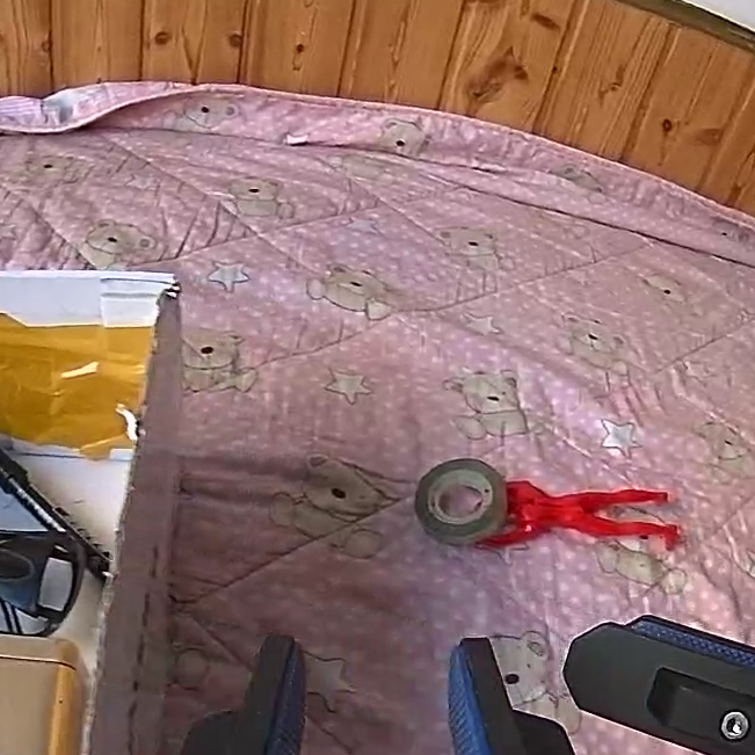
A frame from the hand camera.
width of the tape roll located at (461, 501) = 4.8 centimeters
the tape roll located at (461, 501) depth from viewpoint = 38.9 centimeters
